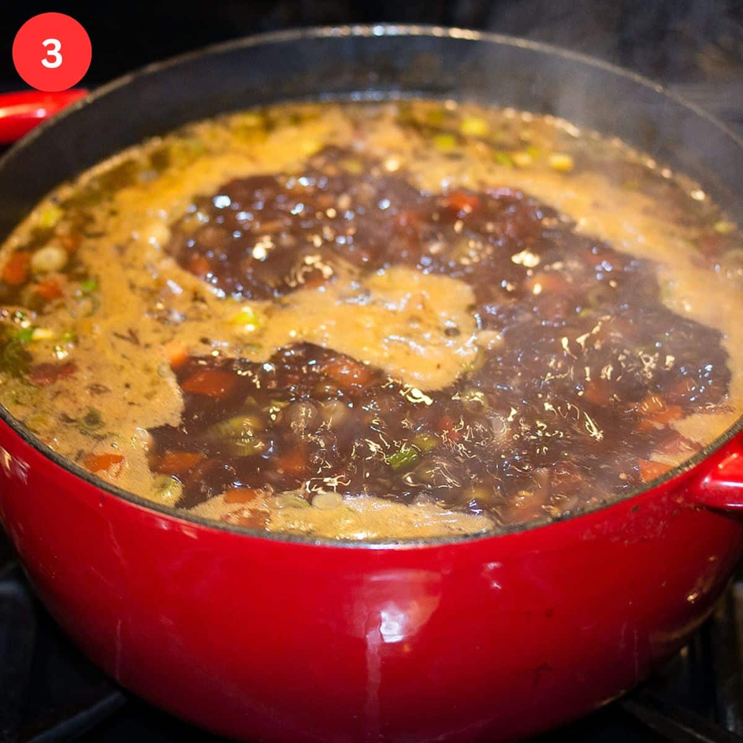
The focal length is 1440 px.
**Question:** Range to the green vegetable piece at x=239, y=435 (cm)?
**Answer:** 50.1 cm

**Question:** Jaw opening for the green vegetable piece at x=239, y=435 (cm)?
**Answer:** 1.4 cm

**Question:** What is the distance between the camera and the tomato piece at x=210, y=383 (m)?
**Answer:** 0.524 m

